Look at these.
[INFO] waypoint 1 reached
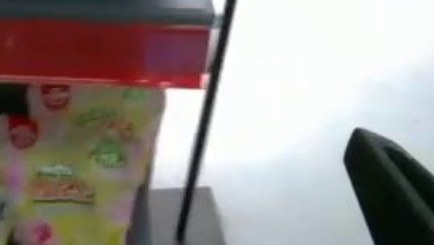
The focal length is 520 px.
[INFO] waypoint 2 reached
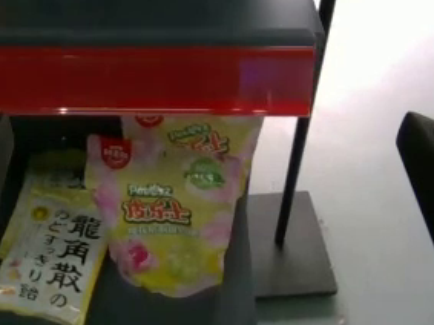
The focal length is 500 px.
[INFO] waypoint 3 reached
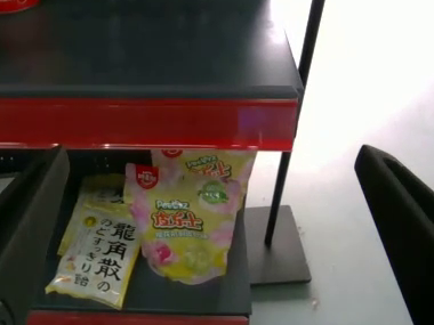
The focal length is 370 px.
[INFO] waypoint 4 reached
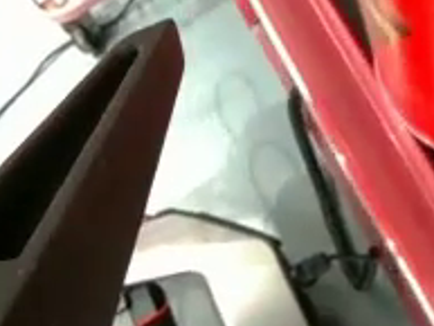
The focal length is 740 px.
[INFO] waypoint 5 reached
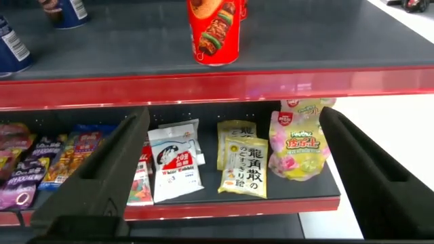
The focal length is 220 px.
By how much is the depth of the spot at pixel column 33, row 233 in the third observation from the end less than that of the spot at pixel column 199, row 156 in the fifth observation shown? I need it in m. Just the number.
0.6
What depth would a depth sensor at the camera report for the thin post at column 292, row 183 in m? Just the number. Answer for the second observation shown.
1.1
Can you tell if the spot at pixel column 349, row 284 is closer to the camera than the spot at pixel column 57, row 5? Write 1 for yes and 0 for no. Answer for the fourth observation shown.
1
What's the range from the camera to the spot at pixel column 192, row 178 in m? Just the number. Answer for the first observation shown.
1.1
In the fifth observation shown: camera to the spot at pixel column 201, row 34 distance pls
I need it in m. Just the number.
0.3
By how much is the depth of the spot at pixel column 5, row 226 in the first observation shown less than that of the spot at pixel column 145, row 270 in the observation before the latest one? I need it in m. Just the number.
0.4
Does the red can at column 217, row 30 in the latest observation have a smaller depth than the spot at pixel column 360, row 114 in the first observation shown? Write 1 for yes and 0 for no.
1
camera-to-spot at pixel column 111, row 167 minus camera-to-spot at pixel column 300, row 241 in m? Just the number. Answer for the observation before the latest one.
-1.1
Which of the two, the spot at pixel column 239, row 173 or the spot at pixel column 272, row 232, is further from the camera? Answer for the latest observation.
spot at pixel column 272, row 232
